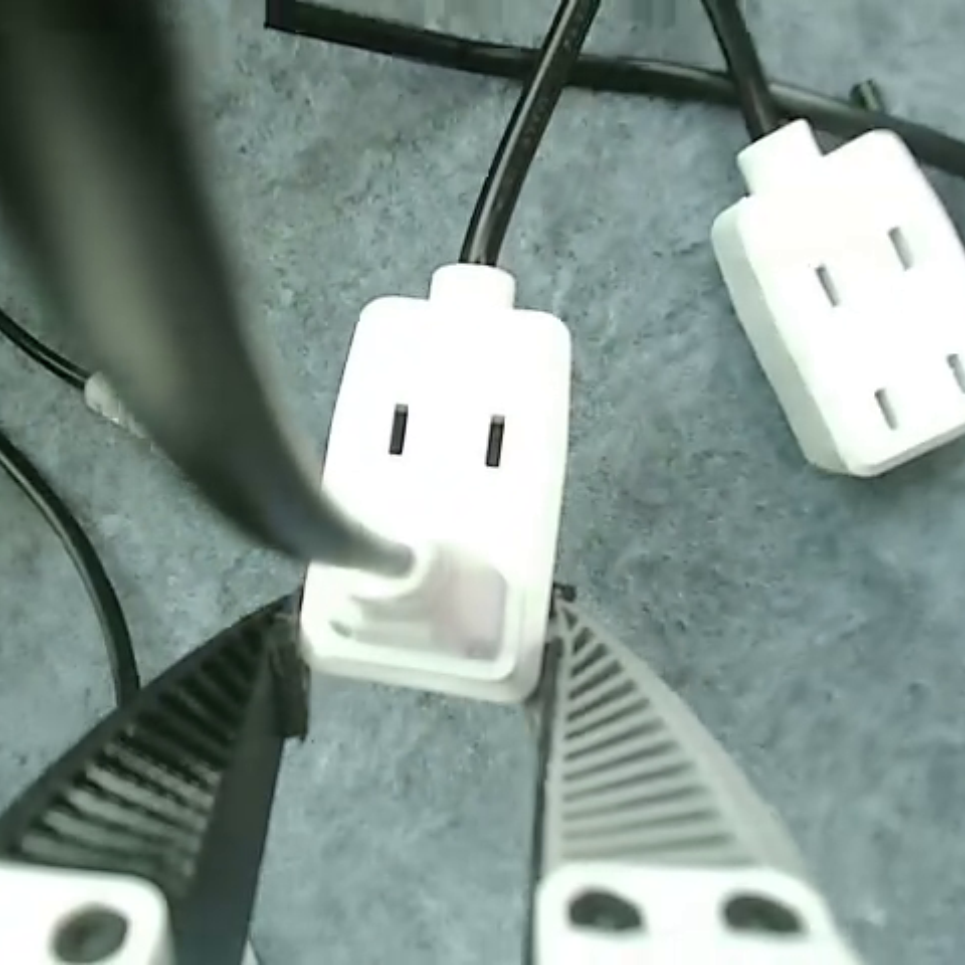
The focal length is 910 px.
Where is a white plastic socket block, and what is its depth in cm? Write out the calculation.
Pixel: (863, 306)
Opposite edges: (778, 130), (930, 447)
Apparent size = √((930 - 778)² + (447 - 130)²) = 352 px
Physical size ≈ 5.6 cm
Depth = focal length × physical size / apparent size = 910 × 5.6 / 352 = 14.5 cm
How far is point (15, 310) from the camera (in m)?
0.20
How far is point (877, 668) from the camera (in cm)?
16.9
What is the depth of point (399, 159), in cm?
17.3
